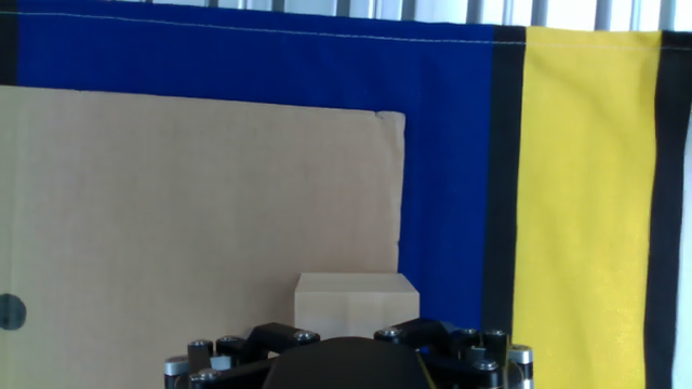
**In this picture, how far from the camera is the designated location near (9,311)?
A. 16.9 centimeters
B. 29.0 centimeters**
B

**Need depth of the cardboard sheet near (195,216) from the camera.
A. 8.1 centimeters
B. 55.3 centimeters
C. 15.4 centimeters
D. 29.2 centimeters**
D

**Along the viewing direction, how far away is pixel (149,298)?
A. 227.0 centimeters
B. 29.2 centimeters
C. 114.6 centimeters
D. 57.8 centimeters**
B

**Estimate how far from the lens pixel (664,218) is.
A. 112.5 centimeters
B. 15.4 centimeters
C. 29.9 centimeters
D. 58.0 centimeters**
C

**So how far away from us is pixel (599,278) in this picture?
A. 30.0 centimeters
B. 15.8 centimeters
C. 4.4 centimeters
D. 8.4 centimeters**
A

**So how far is the cardboard sheet near (195,216) from the designated location near (9,311)?
A. 12.4 centimeters
B. 7.9 centimeters**
A

**Could you estimate how far the blue panel near (449,185) is from the camera?
A. 57.2 centimeters
B. 212.3 centimeters
C. 110.2 centimeters
D. 29.7 centimeters**
D

